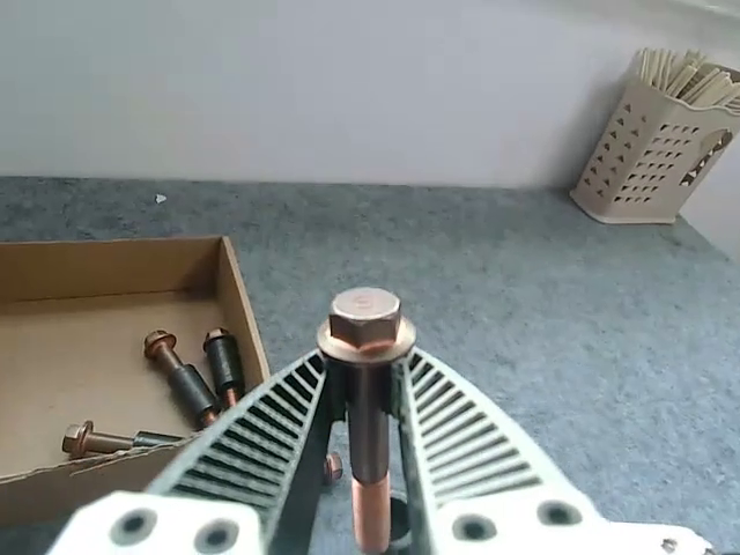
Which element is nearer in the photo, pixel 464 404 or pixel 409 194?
pixel 464 404

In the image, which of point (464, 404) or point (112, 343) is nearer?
point (464, 404)

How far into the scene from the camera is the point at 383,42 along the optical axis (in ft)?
1.505

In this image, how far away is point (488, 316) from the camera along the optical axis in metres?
0.450

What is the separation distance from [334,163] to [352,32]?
128 mm

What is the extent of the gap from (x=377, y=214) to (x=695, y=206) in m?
0.510

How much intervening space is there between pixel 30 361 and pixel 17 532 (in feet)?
0.336

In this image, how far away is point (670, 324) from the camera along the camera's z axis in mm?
509

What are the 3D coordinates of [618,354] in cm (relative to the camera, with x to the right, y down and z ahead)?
(21.6, 6.8, 45.6)

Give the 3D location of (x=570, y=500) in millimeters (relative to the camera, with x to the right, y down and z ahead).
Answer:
(30, 33, 78)

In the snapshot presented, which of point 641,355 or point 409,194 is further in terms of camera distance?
point 409,194

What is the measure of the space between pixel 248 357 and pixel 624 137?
48.7 centimetres

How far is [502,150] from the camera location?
1.955 feet

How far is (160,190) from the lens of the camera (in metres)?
0.466

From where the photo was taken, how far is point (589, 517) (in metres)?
0.075

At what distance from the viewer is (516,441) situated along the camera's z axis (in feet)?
0.305

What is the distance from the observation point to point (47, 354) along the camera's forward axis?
1.035 ft

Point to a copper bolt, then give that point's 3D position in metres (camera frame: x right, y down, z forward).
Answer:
(368, 417), at (0.000, 0.033, 0.123)
